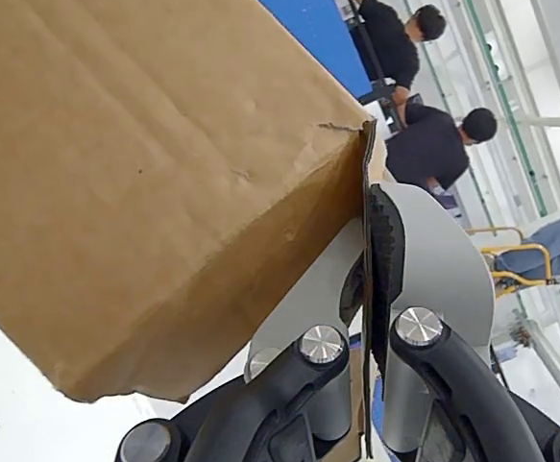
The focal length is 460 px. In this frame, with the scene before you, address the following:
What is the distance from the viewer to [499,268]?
250.2cm

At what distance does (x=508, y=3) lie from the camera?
212.75 inches

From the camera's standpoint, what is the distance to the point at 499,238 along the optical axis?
276.5 cm

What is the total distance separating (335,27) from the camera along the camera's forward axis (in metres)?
2.675
